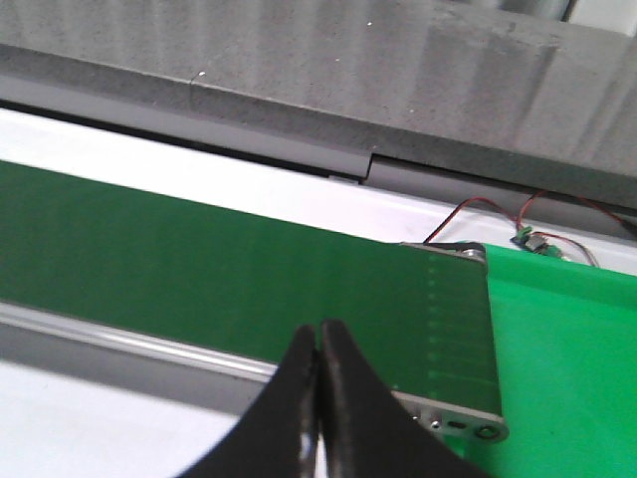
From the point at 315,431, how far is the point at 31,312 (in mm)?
330

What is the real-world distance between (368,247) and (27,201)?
295 millimetres

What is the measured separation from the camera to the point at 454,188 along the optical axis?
0.608 m

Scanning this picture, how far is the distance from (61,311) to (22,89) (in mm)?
423

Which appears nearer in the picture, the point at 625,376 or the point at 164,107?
the point at 625,376

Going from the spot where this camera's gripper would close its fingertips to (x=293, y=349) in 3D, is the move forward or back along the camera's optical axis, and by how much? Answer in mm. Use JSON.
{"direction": "back", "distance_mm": 19}

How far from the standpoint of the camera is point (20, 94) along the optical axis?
639 mm

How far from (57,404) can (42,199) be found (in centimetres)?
17.2

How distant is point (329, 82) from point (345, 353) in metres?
0.579

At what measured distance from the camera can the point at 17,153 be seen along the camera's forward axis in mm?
587

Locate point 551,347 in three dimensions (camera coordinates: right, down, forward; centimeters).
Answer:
(21.7, 11.0, 45.4)

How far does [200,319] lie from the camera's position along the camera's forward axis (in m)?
0.350

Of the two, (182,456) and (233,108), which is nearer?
(182,456)

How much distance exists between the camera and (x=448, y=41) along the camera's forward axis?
0.826 meters

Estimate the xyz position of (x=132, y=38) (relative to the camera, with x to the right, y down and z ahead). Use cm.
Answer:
(-24.3, -25.2, 65.9)

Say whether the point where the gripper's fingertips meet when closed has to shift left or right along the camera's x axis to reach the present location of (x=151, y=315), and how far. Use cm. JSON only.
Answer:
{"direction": "left", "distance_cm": 11.9}

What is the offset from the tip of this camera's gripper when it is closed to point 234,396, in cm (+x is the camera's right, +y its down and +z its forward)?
(-6.2, 9.1, 24.2)

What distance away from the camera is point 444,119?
590mm

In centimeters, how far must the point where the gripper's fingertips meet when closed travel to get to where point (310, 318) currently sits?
24.9

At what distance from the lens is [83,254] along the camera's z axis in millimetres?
384

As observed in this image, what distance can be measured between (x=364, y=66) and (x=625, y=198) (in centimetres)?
36.7

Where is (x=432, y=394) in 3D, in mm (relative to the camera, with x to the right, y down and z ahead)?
(77, 110, 325)

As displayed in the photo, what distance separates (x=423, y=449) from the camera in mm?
65

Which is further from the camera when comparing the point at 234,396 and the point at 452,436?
the point at 234,396

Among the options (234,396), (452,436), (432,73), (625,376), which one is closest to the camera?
(452,436)

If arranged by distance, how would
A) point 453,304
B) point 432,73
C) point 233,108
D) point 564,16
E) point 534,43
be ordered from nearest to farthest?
point 453,304 → point 233,108 → point 432,73 → point 534,43 → point 564,16

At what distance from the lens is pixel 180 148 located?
0.638 meters
